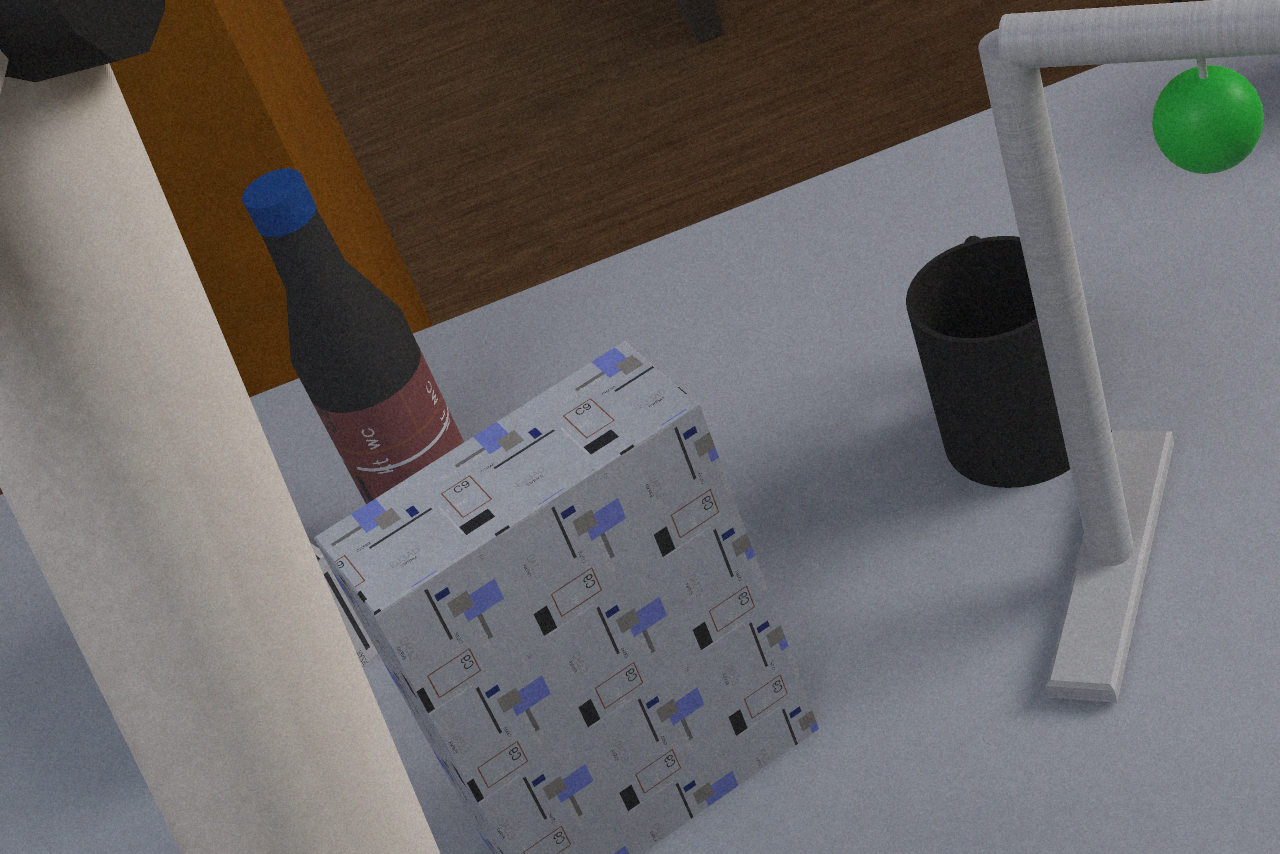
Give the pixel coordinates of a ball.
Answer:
[1208, 120]

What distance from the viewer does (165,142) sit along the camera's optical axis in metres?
1.85

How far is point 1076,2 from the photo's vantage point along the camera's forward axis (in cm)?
288.8

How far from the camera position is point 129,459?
53.3 centimetres

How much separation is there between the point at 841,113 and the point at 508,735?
2115 millimetres

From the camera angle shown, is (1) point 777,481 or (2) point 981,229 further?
(2) point 981,229

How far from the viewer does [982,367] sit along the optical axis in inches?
38.01

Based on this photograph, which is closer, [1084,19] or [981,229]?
[1084,19]

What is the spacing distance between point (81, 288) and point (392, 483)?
1.782ft

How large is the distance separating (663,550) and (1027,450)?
0.24m

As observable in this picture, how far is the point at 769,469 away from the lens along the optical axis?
1.08 meters

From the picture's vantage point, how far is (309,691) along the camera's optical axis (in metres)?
0.58

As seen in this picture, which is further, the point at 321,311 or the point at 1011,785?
the point at 321,311

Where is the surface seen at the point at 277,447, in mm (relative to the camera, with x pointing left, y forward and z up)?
(211, 1212, -12)

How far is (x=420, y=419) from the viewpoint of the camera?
1039 millimetres

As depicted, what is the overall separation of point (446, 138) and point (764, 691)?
2.29 meters

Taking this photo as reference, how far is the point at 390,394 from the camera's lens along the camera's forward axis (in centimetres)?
102.1

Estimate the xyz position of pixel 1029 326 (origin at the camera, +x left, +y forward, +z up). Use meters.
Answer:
(-0.178, 0.953, 0.046)

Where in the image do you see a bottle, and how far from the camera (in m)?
[350, 345], 1.001 m
